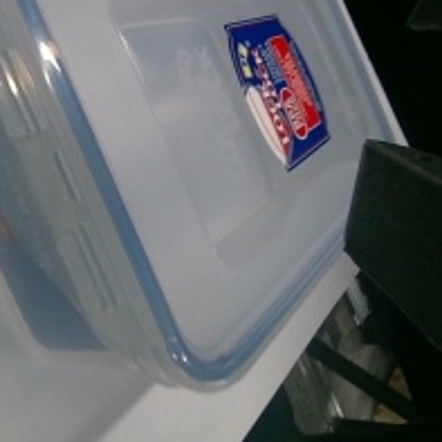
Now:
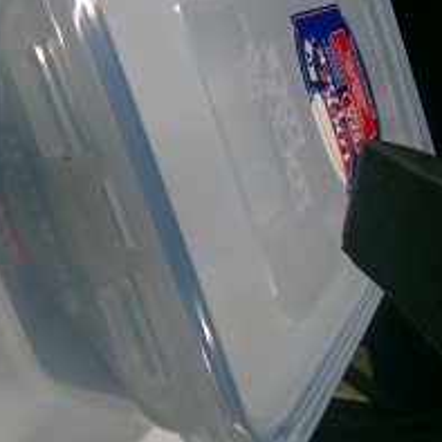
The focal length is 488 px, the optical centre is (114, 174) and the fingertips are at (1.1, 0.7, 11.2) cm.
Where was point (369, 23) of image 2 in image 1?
[313, 30]
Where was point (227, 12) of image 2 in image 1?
[163, 26]
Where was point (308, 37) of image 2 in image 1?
[243, 41]
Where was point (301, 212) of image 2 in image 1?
[237, 182]
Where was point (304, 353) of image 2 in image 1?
[244, 298]
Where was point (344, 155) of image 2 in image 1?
[282, 139]
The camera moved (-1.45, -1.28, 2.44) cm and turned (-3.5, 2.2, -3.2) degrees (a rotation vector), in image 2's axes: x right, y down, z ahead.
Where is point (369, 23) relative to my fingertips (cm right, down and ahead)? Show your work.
In image 1: (313, 30)
Lens distortion: small
Corrected for the turn = (313, 30) rotated by (3.5, -2.2, 3.2) degrees = (304, 10)
Disparity in x = 304 - 369 = -65 px
Pixels from centre = 304 - 114 = 190 px
Depth = (focal length × move right - pixels from centre × move ahead) / disparity = (488 × (-1.45) - 190 × 2.44) / (-65) = (-707.6 - 463.6) / (-65) = -1171.2 / (-65) = 18.0 cm
Right of the camera = (x - centre x) × depth / focal length = (369 - 114) × 18.0 / 488 = 9.4 cm
Down from the camera = (y - centre y) × depth / focal length = (23 - 174) × 18.0 / 488 = -5.6 cm
Offset = (right, down, depth) - fingertips = (9.4, -5.6, 18.0) - (1.1, 0.7, 11.2) = (8.3, -6.3, 6.8) cm
Is that point where the fingertips would close? no
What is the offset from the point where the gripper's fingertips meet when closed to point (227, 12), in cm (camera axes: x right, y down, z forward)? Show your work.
In image 1: (163, 26)
Lens distortion: small
Corrected for the turn = (163, 26) rotated by (3.5, -2.2, 3.2) degrees = (154, -4)
Disparity in x = 154 - 227 = -73 px
Pixels from centre = 154 - 114 = 40 px
Depth = (focal length × move right - pixels from centre × move ahead) / disparity = (488 × (-1.45) - 40 × 2.44) / (-73) = (-707.6 - 97.6) / (-73) = -805.2 / (-73) = 11.0 cm
Right of the camera = (x - centre x) × depth / focal length = (227 - 114) × 11.0 / 488 = 2.5 cm
Down from the camera = (y - centre y) × depth / focal length = (12 - 174) × 11.0 / 488 = -3.7 cm
Offset = (right, down, depth) - fingertips = (2.5, -3.7, 11.0) - (1.1, 0.7, 11.2) = (1.4, -4.4, -0.2) cm
Is that point where the fingertips would close? no
